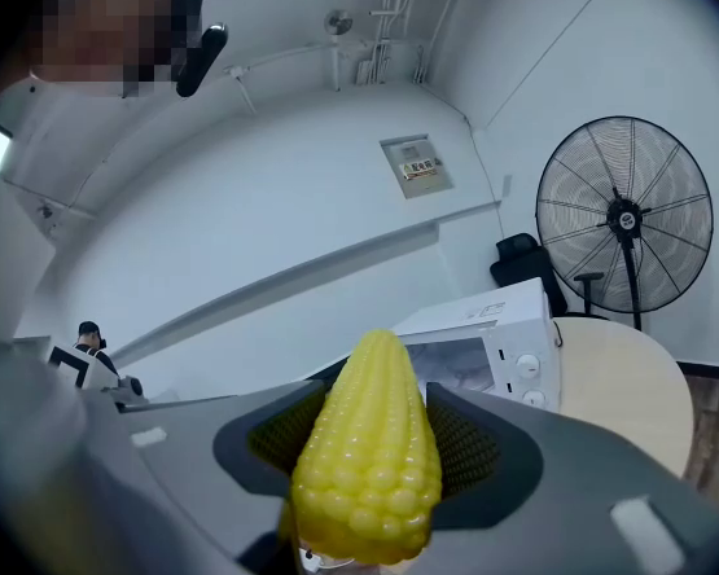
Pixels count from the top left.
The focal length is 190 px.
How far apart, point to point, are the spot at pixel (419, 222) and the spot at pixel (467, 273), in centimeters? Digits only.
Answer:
54
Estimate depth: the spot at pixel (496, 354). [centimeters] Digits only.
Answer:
32
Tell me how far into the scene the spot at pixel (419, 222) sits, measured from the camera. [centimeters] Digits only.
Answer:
131
